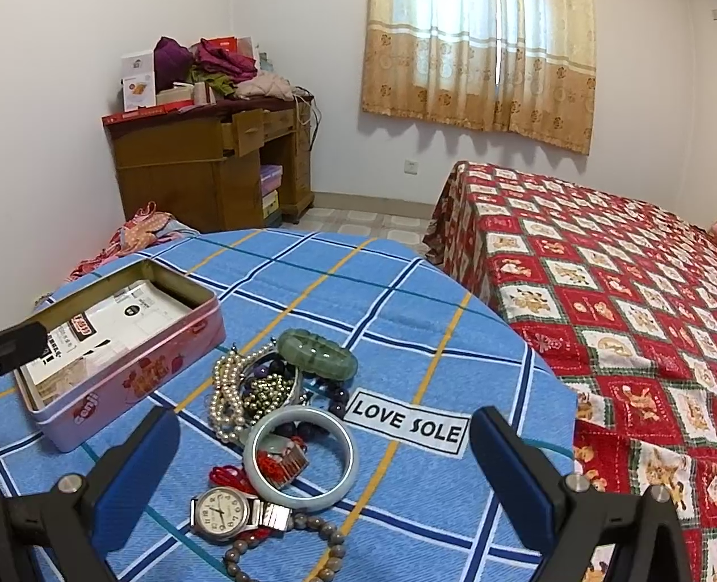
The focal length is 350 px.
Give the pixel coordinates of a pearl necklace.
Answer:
(223,393)

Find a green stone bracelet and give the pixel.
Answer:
[317,353]

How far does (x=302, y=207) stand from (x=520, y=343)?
203.7cm

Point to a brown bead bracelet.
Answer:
(286,557)

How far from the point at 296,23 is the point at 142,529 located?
2466 mm

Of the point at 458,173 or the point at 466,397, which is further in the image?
the point at 458,173

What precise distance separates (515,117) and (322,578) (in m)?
2.212

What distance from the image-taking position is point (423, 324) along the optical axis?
332mm

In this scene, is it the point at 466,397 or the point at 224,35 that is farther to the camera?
the point at 224,35

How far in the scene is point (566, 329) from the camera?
36.3 cm

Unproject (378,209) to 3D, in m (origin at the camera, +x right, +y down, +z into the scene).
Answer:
(0.143, -0.564, 2.376)

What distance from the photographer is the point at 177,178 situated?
1.197m

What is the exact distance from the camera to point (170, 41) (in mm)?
1046

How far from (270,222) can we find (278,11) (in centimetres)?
146.1

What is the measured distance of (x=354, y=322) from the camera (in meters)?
0.339

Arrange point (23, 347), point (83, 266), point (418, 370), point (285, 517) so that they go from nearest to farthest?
point (23, 347)
point (285, 517)
point (418, 370)
point (83, 266)

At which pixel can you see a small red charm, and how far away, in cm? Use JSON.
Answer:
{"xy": [284, 463], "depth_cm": 19.5}

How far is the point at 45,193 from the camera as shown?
2.795 feet

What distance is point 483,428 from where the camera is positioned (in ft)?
0.313

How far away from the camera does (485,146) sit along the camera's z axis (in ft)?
6.603

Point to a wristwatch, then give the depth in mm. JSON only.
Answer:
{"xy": [221, 513], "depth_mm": 161}

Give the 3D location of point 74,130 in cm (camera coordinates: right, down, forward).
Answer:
(-107.8, -66.1, 91.2)
